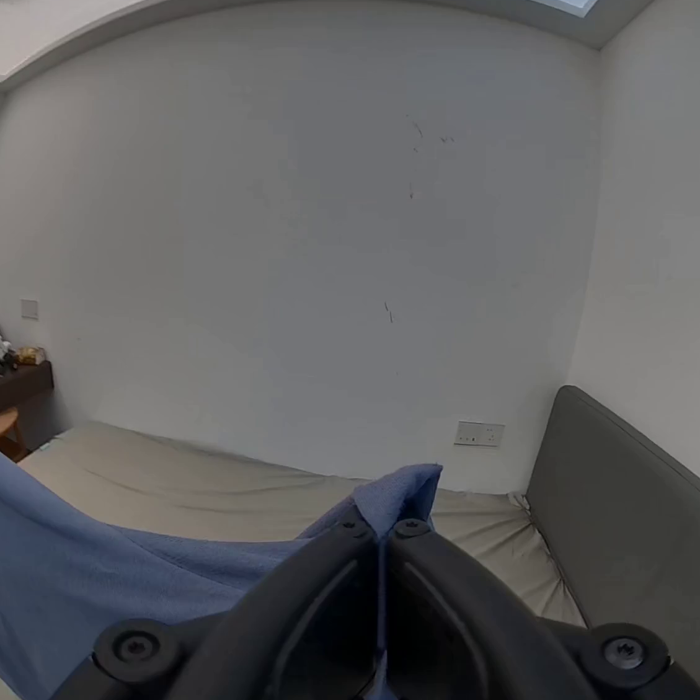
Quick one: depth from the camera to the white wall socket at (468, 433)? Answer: 123.0 centimetres.
